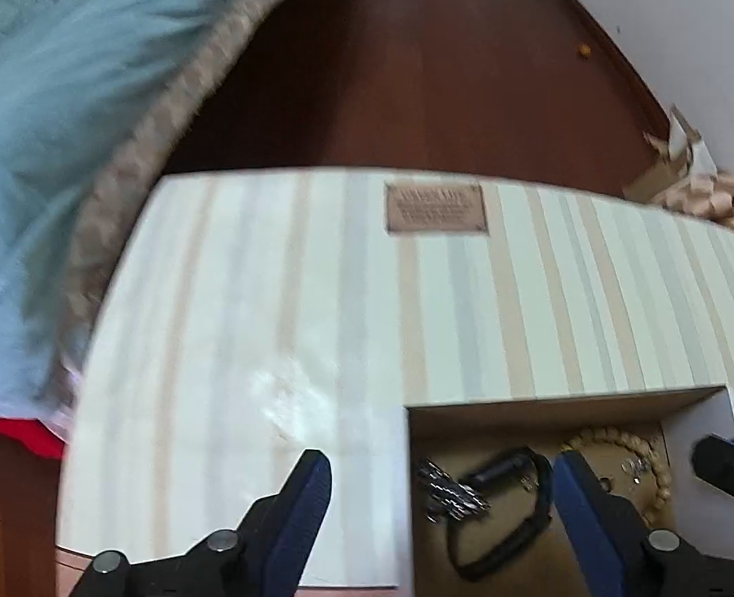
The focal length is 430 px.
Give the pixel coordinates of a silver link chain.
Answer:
(446, 494)

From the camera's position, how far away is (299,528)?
0.073 metres

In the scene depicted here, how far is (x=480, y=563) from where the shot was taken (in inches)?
7.19

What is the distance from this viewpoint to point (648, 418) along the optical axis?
0.672 feet

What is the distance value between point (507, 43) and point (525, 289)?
1.445 m

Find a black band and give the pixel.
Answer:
(509, 545)

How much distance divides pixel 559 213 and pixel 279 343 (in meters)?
0.230

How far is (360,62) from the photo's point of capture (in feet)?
4.035

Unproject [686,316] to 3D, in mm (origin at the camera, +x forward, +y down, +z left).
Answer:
(255, 7, -240)

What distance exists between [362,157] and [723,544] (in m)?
0.993

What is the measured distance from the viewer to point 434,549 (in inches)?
7.72

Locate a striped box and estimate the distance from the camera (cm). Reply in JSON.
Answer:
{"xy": [311, 303], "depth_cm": 27.7}

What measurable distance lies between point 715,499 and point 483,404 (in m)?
0.152

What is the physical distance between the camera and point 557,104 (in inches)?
43.32

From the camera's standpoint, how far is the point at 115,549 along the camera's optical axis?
0.662 ft

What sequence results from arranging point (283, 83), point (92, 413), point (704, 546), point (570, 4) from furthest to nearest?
point (570, 4) → point (283, 83) → point (92, 413) → point (704, 546)

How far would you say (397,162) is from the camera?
3.197 ft

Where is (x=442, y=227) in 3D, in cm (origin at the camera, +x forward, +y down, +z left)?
(30.2, -5.2, -5.4)

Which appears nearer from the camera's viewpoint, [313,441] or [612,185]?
[313,441]
